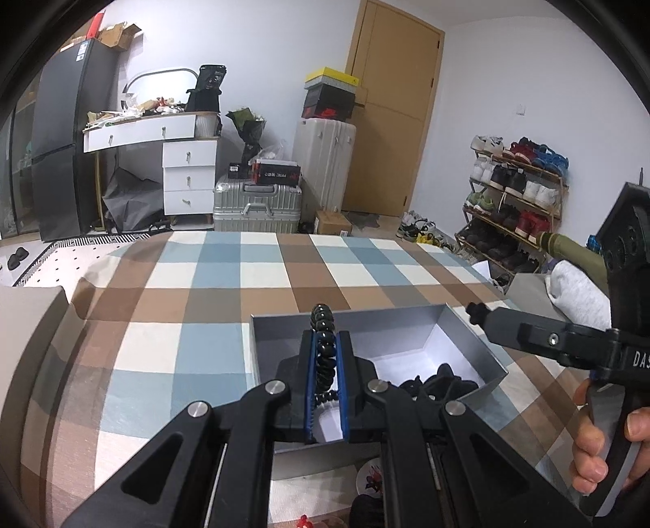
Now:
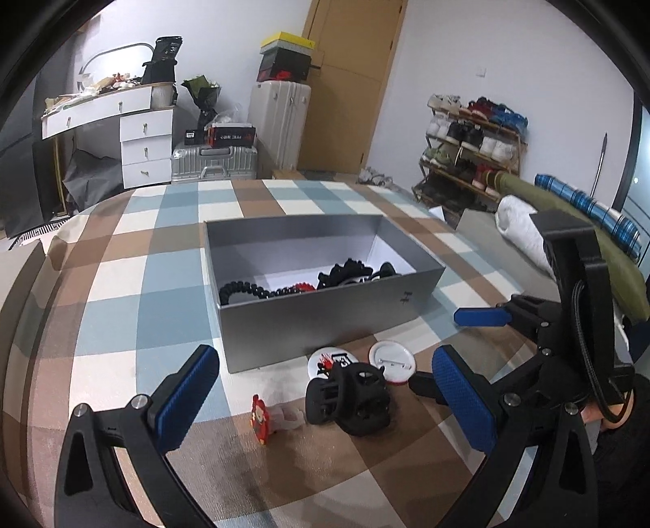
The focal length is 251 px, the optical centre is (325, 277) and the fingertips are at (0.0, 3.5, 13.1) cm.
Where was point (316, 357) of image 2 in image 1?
[365, 469]
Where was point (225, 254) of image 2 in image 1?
[273, 347]
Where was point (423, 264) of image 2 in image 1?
[488, 370]
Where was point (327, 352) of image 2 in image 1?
[378, 464]
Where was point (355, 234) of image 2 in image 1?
[413, 324]
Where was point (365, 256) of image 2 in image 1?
[421, 344]
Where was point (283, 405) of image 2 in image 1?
[326, 518]
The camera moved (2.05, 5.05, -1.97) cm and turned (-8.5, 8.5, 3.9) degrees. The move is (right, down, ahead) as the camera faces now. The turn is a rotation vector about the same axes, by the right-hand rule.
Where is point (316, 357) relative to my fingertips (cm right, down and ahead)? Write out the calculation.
Match in image 1: (365, 469)
Lens distortion: too large to triangulate
Depth by eye ≈ 17.2 cm
Right of the camera = (x - centre x) × depth / focal length = (316 - 325) × 17.2 / 251 = -0.6 cm
Down from the camera = (y - centre y) × depth / focal length = (357 - 277) × 17.2 / 251 = 5.5 cm
From the fingertips = (right, down, depth) - fingertips = (-0.6, 5.5, 17.2) - (0.0, 3.5, 13.1) = (-0.6, 2.0, 4.1) cm
Between the fingers? no
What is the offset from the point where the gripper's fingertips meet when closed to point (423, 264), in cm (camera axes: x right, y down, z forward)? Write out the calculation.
Match in image 1: (488, 370)
Lens distortion: too large to triangulate
Depth by eye ≈ 22.0 cm
Right of the camera ≈ 9.0 cm
Down from the camera ≈ -1.2 cm
From the fingertips = (right, down, depth) - fingertips = (9.0, -1.2, 22.0) - (0.0, 3.5, 13.1) = (9.0, -4.7, 8.9) cm
Between the fingers? no
